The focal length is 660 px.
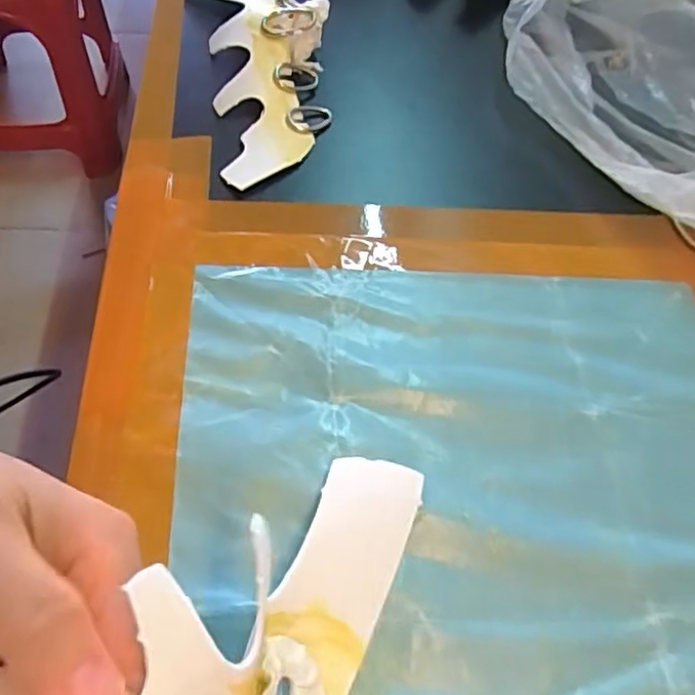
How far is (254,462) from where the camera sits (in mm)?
283

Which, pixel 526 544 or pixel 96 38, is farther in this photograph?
pixel 96 38

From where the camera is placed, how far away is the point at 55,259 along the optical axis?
3.722 feet

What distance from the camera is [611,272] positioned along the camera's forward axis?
0.359 meters

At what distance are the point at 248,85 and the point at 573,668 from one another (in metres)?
0.311

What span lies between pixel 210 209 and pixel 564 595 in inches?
8.99

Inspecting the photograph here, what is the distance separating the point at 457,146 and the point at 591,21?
14.2cm

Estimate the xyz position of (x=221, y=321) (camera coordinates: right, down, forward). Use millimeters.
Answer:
(-61, -14, 310)

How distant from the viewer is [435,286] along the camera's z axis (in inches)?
13.24

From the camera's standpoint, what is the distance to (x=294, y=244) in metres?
0.335

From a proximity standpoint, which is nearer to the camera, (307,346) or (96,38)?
(307,346)

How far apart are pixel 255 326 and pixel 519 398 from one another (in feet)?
0.402

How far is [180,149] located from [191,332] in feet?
0.389

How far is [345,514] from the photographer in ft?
0.907

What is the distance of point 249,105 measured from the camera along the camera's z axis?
0.368 metres

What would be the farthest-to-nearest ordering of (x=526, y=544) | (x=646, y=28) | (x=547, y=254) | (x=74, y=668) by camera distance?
1. (x=646, y=28)
2. (x=547, y=254)
3. (x=526, y=544)
4. (x=74, y=668)

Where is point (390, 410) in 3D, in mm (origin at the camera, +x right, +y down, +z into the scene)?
(16, 24, 304)

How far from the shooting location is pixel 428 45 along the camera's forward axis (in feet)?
1.402

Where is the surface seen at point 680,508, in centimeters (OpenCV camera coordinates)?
(13.0, 5.9, 30.7)

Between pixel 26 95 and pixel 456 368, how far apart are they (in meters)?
1.458

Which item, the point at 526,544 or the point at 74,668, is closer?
the point at 74,668

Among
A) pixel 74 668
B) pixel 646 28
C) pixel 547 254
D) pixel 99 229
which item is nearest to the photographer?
pixel 74 668

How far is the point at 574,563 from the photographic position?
291 mm
